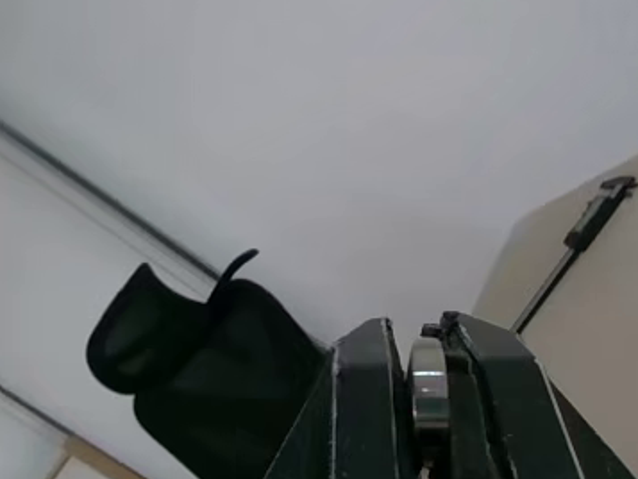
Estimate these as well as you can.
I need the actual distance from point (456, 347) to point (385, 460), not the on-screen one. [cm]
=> About 2.5 centimeters
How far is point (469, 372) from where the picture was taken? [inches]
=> About 3.2 inches
